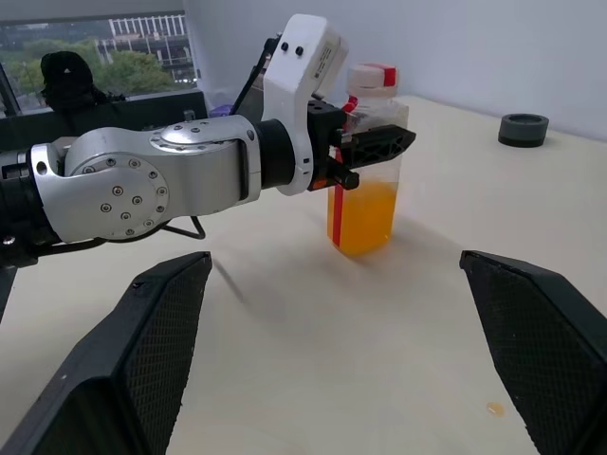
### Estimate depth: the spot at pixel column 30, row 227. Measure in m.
Close to 0.202m.

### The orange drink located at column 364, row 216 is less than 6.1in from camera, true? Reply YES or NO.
NO

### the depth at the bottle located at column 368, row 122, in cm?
27.6cm from the camera.

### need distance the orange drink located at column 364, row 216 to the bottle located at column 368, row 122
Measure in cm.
Straight line: 8.6cm.

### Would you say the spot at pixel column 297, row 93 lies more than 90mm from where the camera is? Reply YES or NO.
YES

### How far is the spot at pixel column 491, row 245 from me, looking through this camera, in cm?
34.9cm or so.

